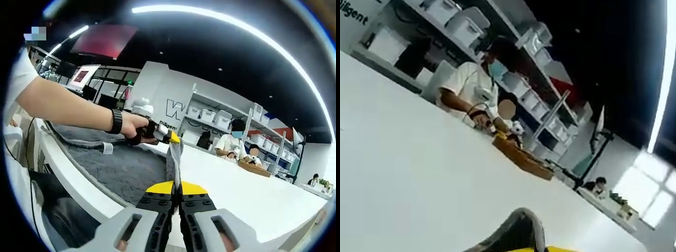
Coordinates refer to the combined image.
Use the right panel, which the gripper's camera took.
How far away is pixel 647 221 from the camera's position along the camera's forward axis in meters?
4.025

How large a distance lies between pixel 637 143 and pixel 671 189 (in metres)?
1.689

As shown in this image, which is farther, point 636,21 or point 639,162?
point 639,162

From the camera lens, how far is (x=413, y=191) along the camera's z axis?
20.9cm

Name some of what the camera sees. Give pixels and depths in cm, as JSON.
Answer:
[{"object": "wooden box", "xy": [523, 160], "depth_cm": 91.6}, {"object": "white table", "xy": [371, 168], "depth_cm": 18.7}]

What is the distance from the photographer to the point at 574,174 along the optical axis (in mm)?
1777

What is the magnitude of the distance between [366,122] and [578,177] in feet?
5.948

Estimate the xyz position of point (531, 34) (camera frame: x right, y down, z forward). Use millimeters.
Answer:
(268, -1205, 2477)

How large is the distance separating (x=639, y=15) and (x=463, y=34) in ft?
6.566

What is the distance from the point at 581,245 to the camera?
37.9 centimetres

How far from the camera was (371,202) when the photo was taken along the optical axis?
0.143m

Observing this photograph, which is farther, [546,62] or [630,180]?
[630,180]

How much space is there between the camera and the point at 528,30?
2358 millimetres

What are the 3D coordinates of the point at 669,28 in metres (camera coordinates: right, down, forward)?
(1.447, -1.019, 1.326)

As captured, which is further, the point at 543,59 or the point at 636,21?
the point at 543,59

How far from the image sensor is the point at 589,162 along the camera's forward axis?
1.777 metres

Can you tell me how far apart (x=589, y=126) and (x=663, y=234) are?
3772mm

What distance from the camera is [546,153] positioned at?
4292 millimetres
